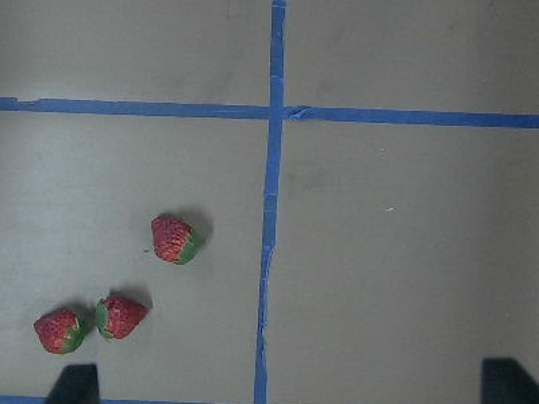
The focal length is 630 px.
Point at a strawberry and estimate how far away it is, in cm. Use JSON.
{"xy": [61, 330], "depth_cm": 46.2}
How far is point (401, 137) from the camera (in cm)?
46.1
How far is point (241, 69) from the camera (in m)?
0.45
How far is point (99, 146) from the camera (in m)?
0.47
